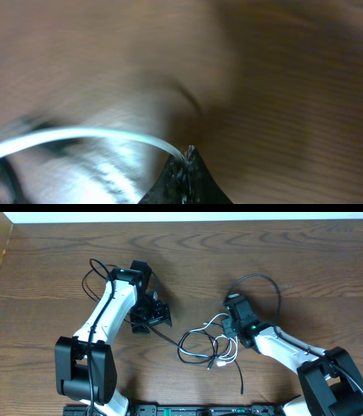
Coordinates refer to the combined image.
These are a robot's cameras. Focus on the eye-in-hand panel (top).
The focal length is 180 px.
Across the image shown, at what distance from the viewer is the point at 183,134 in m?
0.11

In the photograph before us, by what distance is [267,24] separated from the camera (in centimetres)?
11.2

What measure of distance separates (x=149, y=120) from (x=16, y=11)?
10.5 centimetres

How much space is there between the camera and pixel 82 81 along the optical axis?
111mm

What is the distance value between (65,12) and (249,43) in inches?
4.52

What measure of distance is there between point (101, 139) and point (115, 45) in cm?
5.8

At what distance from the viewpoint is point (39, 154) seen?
10.9cm

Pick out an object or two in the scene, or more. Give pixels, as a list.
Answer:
- white cord [85,135]

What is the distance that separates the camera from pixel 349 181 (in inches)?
4.27

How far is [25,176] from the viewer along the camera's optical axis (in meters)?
0.11

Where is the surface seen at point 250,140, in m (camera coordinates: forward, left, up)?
(0.109, -0.042, -0.024)

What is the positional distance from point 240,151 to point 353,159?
0.222 ft

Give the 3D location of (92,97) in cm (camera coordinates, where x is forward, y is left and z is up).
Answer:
(11.0, 5.3, 0.2)

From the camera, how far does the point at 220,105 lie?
110mm

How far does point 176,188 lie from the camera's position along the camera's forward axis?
62 mm
